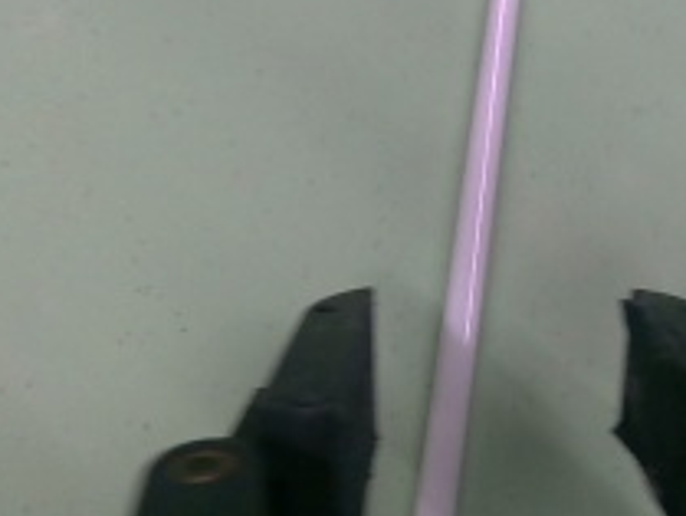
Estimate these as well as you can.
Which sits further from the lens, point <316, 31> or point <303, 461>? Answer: Point <316, 31>.
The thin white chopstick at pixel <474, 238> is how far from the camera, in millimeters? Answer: About 120 mm.
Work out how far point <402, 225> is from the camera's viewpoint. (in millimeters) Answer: About 122 mm.
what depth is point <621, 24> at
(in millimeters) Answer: About 125 mm.
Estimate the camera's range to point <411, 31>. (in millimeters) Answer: About 128 mm.
